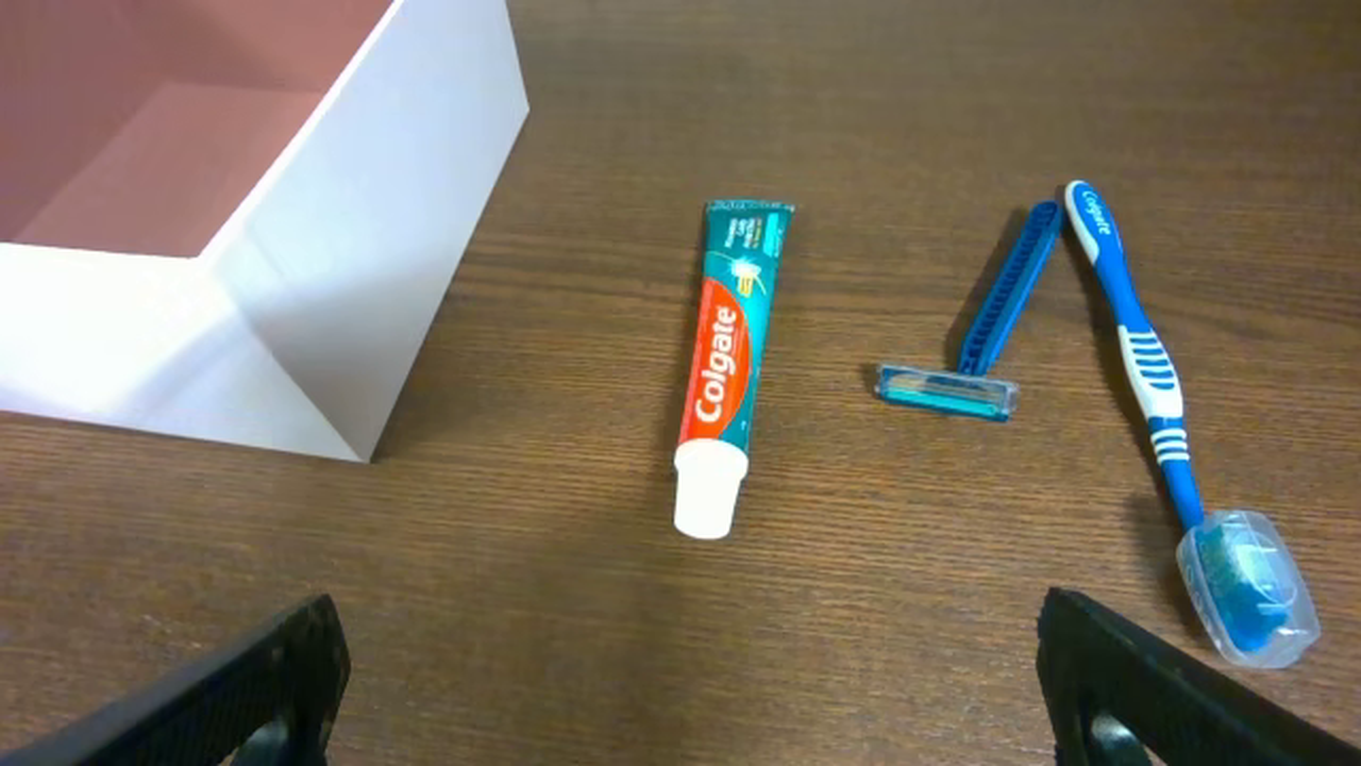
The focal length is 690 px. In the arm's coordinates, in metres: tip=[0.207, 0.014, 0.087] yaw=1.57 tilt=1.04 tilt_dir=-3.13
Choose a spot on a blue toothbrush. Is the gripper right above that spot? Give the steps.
Blue toothbrush: pixel (1240, 573)
Going straight down, the gripper lands at: (682, 737)
Offset right in the image ~ 0.141 m
Offset up in the image ~ 0.035 m
Image right, in the arm's axes = (cos(yaw), sin(yaw)) = (cos(1.57), sin(1.57)) = (0.001, 1.000)
Image up, in the arm's axes = (-sin(yaw), cos(yaw)) = (-1.000, 0.001)
Move = offset right * image right + offset up * image up = 0.141 * (0.001, 1.000) + 0.035 * (-1.000, 0.001) = (-0.035, 0.141) m
New position = tip + move = (0.207, 0.014) + (-0.035, 0.141) = (0.172, 0.155) m
Distance to move = sqrt((-0.035)**2 + 0.141**2) = 0.145 m
Lined up (within 0.02 m)? 0.145 >= 0.02, so no
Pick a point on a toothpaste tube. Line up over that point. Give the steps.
Toothpaste tube: pixel (749, 224)
Going straight down, the gripper lands at: (682, 737)
Offset right in the image ~ 0.024 m
Offset up in the image ~ 0.171 m
Image right, in the arm's axes = (cos(yaw), sin(yaw)) = (cos(1.57), sin(1.57)) = (0.001, 1.000)
Image up, in the arm's axes = (-sin(yaw), cos(yaw)) = (-1.000, 0.001)
Move = offset right * image right + offset up * image up = 0.024 * (0.001, 1.000) + 0.171 * (-1.000, 0.001) = (-0.171, 0.024) m
New position = tip + move = (0.207, 0.014) + (-0.171, 0.024) = (0.036, 0.038) m
Distance to move = sqrt((-0.171)**2 + 0.024**2) = 0.173 m
Lined up before moving (within 0.02 m)? 0.173 >= 0.02, so no
